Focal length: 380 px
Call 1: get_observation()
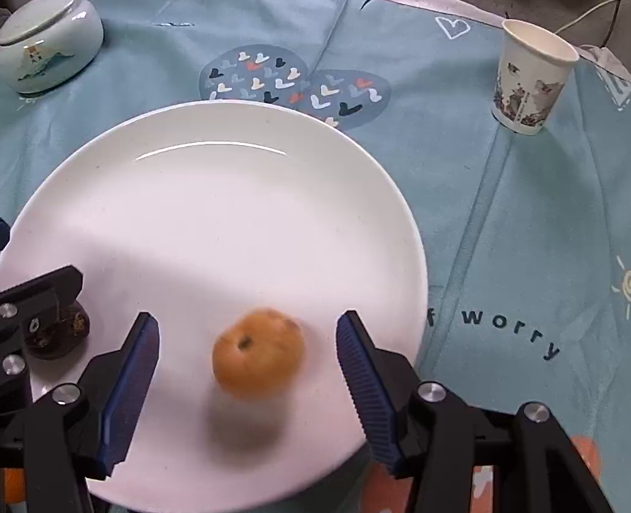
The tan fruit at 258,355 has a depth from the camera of 16 centimeters.
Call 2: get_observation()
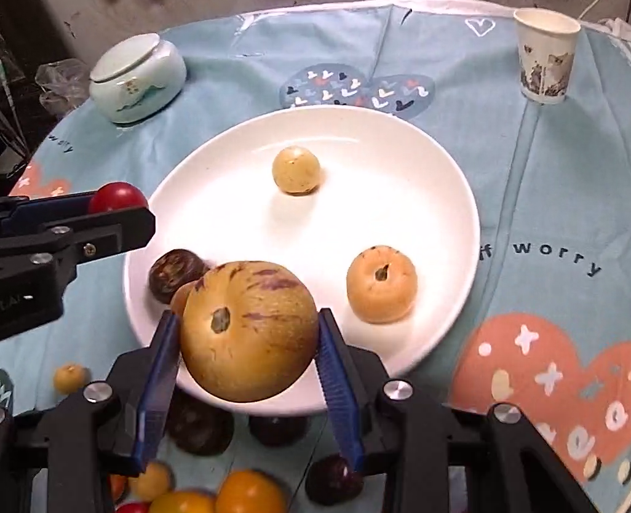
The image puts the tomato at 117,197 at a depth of 15 centimeters.
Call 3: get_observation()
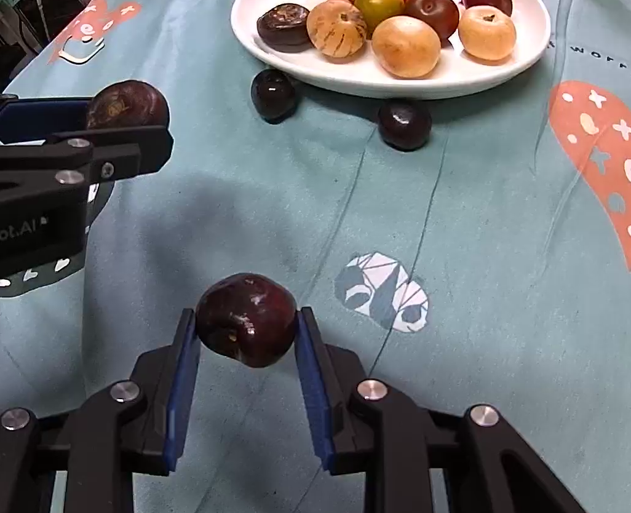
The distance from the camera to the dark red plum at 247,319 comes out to 11 centimeters.
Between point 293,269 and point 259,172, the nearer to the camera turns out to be point 293,269.
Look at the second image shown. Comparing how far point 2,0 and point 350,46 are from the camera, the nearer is point 350,46.
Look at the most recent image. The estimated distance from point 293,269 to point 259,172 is 7 centimeters.
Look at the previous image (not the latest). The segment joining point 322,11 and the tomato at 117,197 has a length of 49 centimeters.
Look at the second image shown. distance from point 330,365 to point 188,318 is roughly 5 centimeters
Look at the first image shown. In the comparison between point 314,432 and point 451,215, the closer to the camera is point 314,432.
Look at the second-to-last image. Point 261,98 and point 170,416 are 34 centimeters apart.
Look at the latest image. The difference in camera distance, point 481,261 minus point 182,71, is -10 centimeters.
